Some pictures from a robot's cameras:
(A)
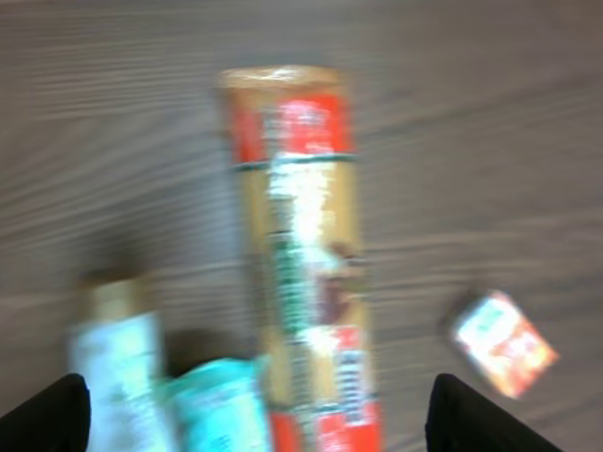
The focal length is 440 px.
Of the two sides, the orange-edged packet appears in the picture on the right.
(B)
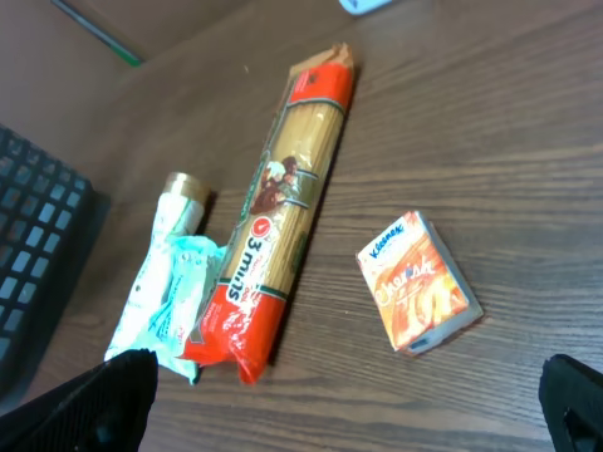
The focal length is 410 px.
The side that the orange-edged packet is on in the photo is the right.
